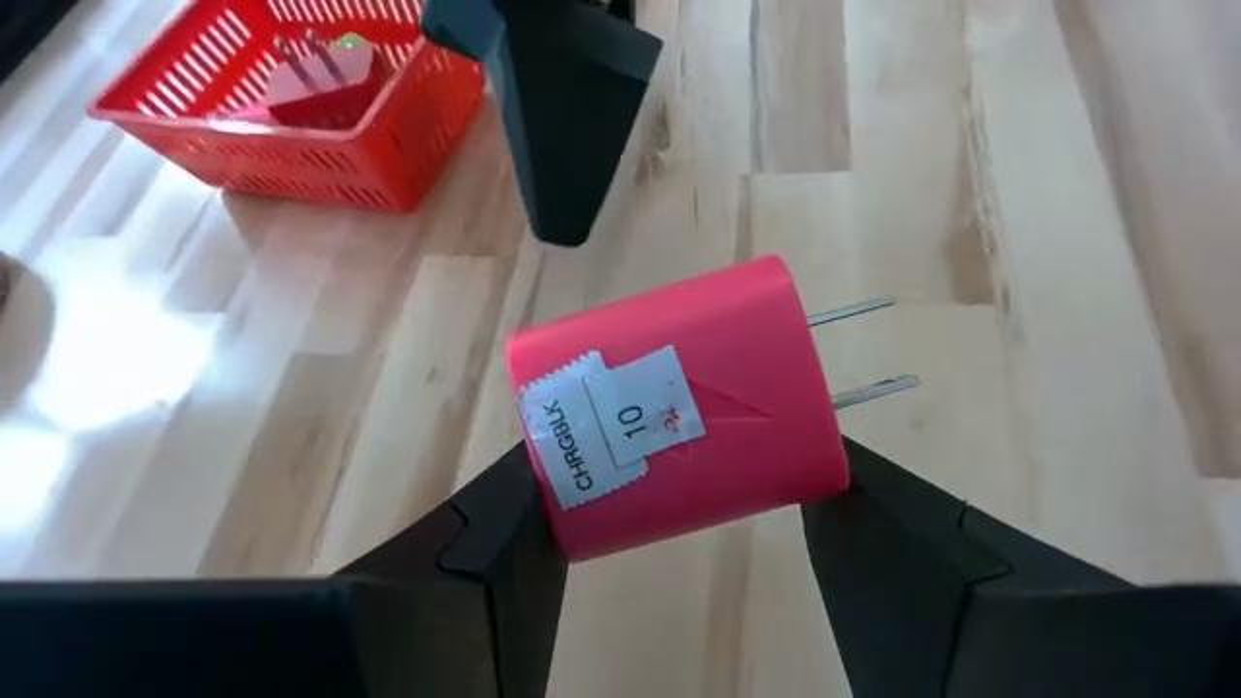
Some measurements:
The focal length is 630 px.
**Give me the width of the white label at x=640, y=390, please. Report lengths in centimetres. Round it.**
About 1 cm.

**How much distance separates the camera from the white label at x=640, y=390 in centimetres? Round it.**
About 8 cm.

